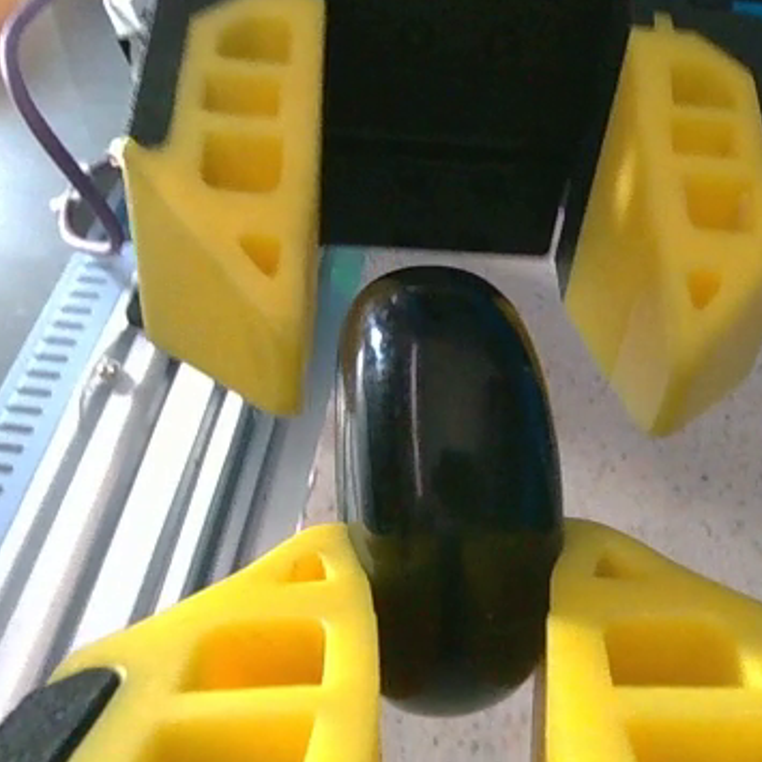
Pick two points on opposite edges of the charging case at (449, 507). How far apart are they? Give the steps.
Actual size: about 4.5 cm
Opposite edges: (437, 267), (460, 713)
Size in the image = sqrt((460 - 437)^2 + (713 - 267)^2) = 447 px
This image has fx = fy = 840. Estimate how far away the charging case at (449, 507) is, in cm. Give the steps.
Depth = focal length * actual size / size in the image = 840 * 4.5 / 447 = 8.5 cm
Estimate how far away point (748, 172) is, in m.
0.123
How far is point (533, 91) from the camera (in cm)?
16.0
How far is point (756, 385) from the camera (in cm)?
45.1
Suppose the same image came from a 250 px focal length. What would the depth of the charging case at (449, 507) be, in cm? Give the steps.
Depth = focal length * actual size / size in the image = 250 * 4.5 / 447 = 2.5 cm
